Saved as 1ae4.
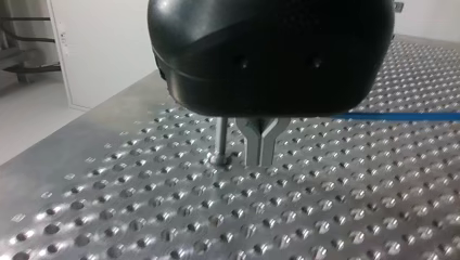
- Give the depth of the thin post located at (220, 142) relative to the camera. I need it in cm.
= 24.0
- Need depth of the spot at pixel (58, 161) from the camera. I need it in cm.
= 23.3
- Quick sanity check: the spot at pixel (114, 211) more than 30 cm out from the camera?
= no
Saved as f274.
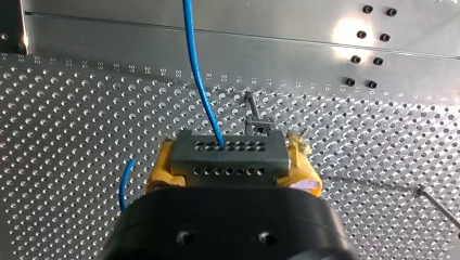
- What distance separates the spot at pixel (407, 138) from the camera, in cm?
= 47.0
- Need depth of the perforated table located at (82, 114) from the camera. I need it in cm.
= 44.5
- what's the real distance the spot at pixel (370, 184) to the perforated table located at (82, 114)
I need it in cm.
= 43.0
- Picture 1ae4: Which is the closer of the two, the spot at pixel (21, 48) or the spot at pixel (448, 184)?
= spot at pixel (448, 184)
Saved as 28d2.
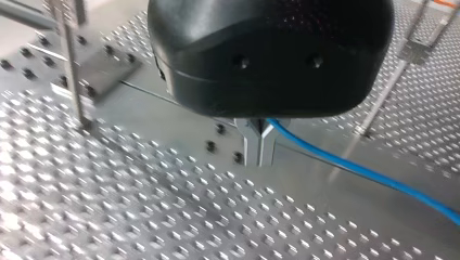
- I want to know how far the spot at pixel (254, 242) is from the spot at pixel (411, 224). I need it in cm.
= 16.2
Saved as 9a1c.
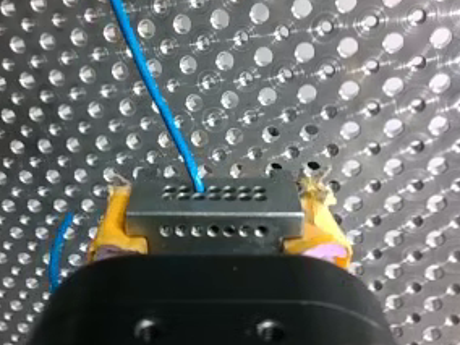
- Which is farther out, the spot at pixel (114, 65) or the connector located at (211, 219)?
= spot at pixel (114, 65)
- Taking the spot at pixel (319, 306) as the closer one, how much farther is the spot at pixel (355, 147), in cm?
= 19.0
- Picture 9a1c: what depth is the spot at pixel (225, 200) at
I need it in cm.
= 12.6
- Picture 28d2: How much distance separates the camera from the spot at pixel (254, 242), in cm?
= 27.2
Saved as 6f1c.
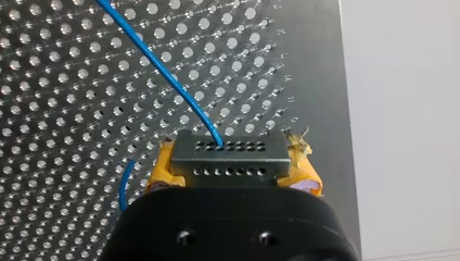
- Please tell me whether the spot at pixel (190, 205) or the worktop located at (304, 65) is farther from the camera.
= worktop located at (304, 65)
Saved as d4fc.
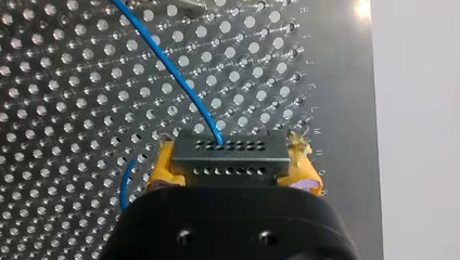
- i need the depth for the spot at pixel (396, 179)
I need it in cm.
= 33.5
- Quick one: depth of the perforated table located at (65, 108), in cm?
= 29.8
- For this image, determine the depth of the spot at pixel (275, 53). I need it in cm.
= 29.2
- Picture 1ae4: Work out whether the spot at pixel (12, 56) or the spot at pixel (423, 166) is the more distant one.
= spot at pixel (12, 56)
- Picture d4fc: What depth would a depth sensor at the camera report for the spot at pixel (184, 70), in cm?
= 29.8
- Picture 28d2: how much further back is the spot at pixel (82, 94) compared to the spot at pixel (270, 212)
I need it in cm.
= 5.3
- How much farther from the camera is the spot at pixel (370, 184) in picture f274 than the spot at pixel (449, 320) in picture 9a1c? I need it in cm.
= 20.4
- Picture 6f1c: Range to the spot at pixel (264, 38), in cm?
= 30.5
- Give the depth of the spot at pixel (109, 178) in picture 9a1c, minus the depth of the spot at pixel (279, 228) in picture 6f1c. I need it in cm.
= 23.6
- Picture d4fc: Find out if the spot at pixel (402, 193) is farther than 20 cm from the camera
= yes
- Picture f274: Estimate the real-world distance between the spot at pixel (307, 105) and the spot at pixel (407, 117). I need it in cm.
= 14.2
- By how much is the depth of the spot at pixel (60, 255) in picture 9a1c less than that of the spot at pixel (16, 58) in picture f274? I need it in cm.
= 7.2
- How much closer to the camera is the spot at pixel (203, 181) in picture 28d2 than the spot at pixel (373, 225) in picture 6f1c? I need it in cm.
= 8.3
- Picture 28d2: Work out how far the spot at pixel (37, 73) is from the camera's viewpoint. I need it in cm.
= 36.4
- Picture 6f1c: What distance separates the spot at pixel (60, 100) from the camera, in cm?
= 31.3
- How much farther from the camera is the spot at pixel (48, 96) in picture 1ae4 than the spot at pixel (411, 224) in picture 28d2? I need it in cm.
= 144.2
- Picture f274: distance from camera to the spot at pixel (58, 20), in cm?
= 40.1
